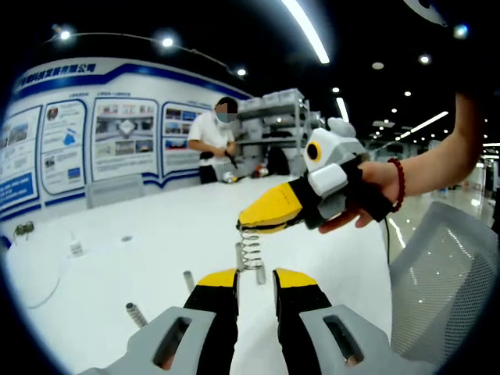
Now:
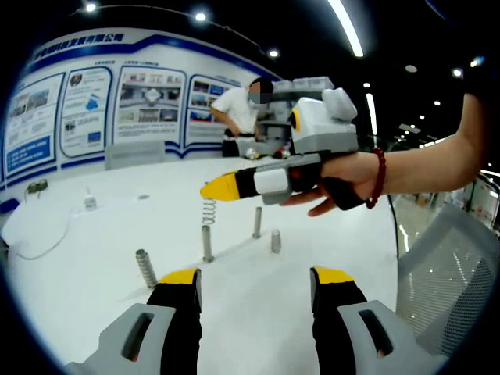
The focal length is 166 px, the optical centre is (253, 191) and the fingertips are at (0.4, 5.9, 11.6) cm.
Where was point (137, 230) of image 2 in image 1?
[125, 278]
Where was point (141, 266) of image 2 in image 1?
[133, 318]
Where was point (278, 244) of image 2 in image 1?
[262, 276]
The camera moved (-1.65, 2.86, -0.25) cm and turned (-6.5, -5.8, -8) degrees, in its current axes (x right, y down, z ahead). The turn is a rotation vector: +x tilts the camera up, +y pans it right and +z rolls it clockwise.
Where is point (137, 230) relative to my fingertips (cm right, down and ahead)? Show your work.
In image 1: (125, 278)
Lens distortion: too large to triangulate
Estimated depth ≈ 25.8 cm
Right of the camera ≈ -22.3 cm
Down from the camera ≈ 7.6 cm
Offset = (right, down, depth) - fingertips = (-22.3, 7.6, 25.8) - (0.4, 5.9, 11.6) = (-22.7, 1.7, 14.2) cm
Would the fingertips close on that exact spot? no
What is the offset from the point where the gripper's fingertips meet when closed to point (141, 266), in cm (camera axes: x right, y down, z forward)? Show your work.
In image 1: (133, 318)
Lens distortion: too large to triangulate
Estimated depth ≈ 13.8 cm
Right of the camera ≈ -12.2 cm
Down from the camera ≈ 8.2 cm
Offset = (right, down, depth) - fingertips = (-12.2, 8.2, 13.8) - (0.4, 5.9, 11.6) = (-12.6, 2.3, 2.2) cm
Would the fingertips close on that exact spot? no
